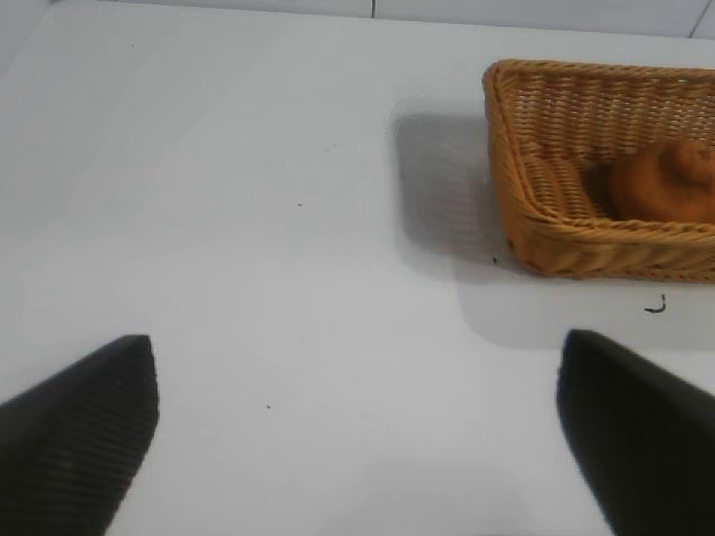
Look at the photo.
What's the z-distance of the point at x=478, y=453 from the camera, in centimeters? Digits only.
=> 36.6
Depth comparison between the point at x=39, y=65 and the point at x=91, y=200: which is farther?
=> point at x=39, y=65
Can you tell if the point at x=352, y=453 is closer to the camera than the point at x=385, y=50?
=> yes
